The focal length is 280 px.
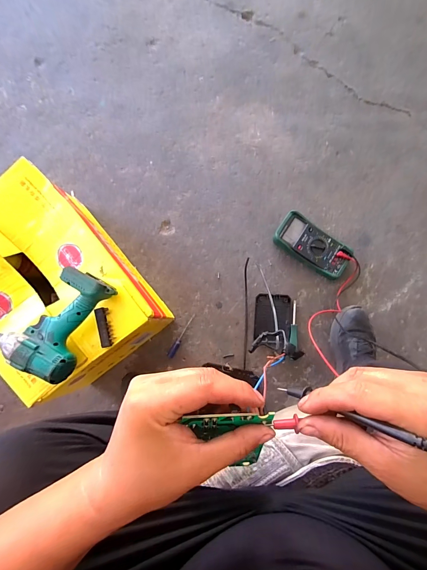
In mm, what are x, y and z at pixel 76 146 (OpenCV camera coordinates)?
(-362, -371, 847)

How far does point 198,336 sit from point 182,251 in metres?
0.228

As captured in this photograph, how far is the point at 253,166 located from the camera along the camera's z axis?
2.593 feet

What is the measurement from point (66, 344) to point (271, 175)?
0.643 m

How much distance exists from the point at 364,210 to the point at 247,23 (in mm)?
629

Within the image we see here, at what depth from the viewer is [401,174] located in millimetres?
745

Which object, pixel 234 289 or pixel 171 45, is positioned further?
pixel 171 45

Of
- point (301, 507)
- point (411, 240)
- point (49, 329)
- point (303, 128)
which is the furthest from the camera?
point (303, 128)

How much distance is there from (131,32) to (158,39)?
74 millimetres

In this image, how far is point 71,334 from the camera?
0.550 metres

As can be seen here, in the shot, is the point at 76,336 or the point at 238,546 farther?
the point at 76,336

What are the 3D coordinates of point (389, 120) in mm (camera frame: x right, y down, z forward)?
(506, -463, 766)

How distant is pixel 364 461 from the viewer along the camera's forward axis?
0.174 meters

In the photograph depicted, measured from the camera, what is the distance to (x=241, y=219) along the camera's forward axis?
770mm

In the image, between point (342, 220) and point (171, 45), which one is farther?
point (171, 45)

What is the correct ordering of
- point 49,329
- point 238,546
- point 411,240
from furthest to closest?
point 411,240 > point 49,329 > point 238,546

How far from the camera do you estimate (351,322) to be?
0.639 meters

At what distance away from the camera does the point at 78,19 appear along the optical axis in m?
0.886

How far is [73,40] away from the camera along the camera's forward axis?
88.5 centimetres

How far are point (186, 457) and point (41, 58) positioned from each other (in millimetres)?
1106

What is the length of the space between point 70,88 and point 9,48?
0.671ft

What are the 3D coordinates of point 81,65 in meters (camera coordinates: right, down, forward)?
(-0.352, -0.604, 0.876)

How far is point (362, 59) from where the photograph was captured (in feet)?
2.633
